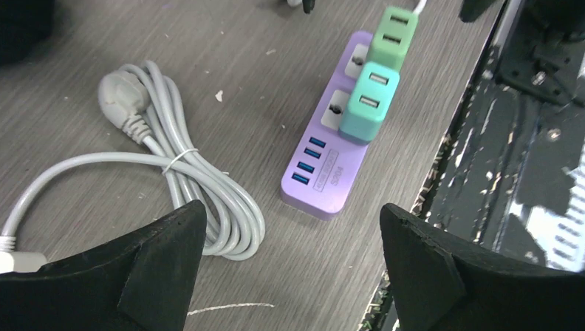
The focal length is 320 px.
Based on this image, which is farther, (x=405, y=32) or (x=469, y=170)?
(x=469, y=170)

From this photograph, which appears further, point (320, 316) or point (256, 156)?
point (256, 156)

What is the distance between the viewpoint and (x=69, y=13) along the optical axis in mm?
303

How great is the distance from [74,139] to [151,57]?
0.317 ft

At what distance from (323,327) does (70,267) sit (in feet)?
0.65

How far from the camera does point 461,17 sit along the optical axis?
186mm

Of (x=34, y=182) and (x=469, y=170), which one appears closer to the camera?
(x=34, y=182)

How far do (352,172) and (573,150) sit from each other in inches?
8.26

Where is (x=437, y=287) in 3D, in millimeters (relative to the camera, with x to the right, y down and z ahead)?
(40, 34, 87)

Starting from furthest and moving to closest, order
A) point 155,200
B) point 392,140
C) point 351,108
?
point 392,140
point 155,200
point 351,108

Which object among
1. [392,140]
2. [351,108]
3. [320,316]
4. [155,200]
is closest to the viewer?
[351,108]

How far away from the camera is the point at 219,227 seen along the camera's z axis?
226mm

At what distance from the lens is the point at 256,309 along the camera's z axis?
0.23 m

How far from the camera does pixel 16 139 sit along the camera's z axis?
10.34 inches

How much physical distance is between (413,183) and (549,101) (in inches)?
6.18

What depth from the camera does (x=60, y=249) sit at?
0.782 feet

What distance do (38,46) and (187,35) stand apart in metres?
0.13

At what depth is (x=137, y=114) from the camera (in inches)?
9.36

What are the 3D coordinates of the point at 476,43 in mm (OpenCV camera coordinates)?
(183, -122, 314)

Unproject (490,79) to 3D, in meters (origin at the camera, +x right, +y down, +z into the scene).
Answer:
(0.188, -0.082, 0.300)

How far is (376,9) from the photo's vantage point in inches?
12.64

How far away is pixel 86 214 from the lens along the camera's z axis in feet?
0.81

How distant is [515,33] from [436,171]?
0.17 meters
